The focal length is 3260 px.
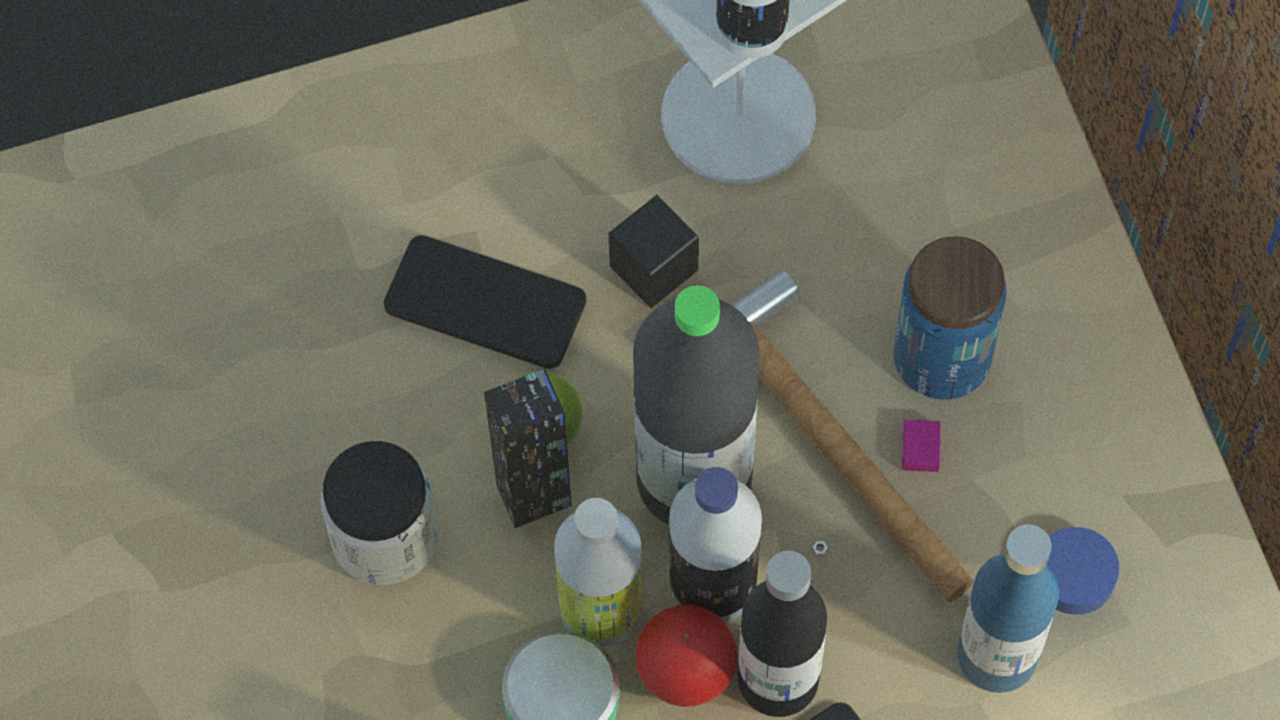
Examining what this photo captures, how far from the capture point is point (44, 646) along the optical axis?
2420mm

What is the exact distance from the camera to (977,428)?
2.48 m

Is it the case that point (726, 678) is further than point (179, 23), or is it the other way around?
point (179, 23)

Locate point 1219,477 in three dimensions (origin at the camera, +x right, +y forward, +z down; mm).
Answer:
(438, 2466, 89)

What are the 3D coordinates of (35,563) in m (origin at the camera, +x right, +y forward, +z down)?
(-0.454, 2.447, 0.153)

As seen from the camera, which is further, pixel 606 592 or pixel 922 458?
pixel 922 458

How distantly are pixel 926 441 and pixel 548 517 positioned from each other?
0.955 ft

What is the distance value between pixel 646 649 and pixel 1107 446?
1.304ft

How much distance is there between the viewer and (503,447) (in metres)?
2.31

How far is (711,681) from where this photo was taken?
2.35 metres

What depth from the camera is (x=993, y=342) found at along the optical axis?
95.69 inches

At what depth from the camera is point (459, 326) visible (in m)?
2.51

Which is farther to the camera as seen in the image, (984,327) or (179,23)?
(179,23)

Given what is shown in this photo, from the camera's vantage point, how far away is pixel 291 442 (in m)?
2.48

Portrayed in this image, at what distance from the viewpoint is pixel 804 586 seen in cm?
218.9

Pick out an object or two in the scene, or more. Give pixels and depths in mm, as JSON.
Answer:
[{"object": "jar", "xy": [949, 317], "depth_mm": 2363}]

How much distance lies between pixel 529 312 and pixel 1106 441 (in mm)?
452

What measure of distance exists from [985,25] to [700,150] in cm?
25.8
